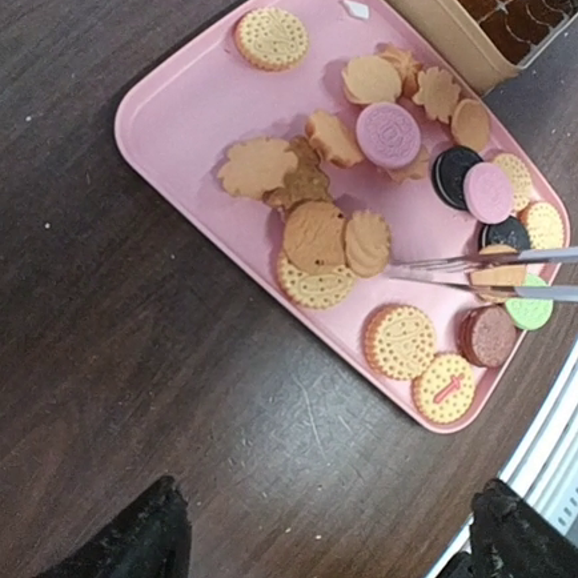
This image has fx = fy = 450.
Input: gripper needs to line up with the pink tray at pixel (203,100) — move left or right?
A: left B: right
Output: A
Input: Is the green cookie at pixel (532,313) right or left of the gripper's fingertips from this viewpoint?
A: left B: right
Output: B
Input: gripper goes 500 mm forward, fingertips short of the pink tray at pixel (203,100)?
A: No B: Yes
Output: A
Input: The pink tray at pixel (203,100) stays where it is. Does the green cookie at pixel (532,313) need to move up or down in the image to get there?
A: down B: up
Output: B
